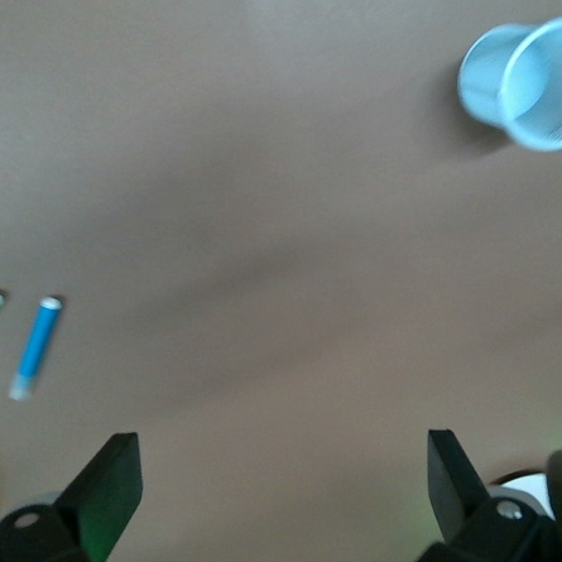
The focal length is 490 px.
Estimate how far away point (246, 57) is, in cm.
41.8
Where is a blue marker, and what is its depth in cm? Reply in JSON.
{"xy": [51, 306], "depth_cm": 49.4}
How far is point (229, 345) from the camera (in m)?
0.53
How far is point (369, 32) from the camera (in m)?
0.42
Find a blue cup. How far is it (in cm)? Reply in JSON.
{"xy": [542, 82], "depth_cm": 43.2}
